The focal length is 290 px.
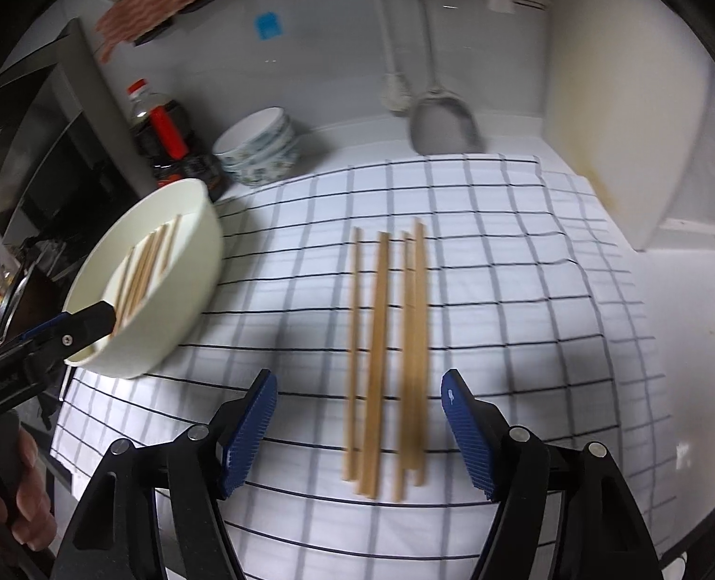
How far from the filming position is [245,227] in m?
0.35

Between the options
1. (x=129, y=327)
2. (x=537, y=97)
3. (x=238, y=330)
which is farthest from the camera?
(x=537, y=97)

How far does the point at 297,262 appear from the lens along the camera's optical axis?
0.30 metres

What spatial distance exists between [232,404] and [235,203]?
368 mm

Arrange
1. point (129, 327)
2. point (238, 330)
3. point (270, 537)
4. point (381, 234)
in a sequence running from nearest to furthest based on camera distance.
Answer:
1. point (270, 537)
2. point (129, 327)
3. point (238, 330)
4. point (381, 234)

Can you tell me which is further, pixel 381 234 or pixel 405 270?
pixel 381 234

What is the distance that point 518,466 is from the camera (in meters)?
0.06

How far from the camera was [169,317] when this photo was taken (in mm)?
234

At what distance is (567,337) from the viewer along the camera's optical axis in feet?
0.62

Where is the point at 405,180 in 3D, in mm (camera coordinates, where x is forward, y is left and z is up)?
(327, -57, 132)

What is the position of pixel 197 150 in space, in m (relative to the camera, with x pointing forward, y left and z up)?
(0.371, 0.253, 0.226)

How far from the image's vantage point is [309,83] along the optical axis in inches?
14.16

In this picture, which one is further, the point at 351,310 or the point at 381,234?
the point at 381,234

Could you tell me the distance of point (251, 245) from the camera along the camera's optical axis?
1.100 feet

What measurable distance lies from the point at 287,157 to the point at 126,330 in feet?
1.00

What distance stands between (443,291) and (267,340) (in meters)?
0.16

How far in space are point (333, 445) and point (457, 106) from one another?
40.3cm

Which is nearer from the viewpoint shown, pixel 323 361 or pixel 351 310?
pixel 323 361

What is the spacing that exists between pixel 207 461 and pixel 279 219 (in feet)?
1.05

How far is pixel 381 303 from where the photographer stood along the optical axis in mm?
246

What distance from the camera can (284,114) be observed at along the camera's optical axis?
34.5 centimetres

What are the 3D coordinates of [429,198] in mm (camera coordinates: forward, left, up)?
(313, -82, 106)

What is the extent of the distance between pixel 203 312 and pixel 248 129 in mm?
286
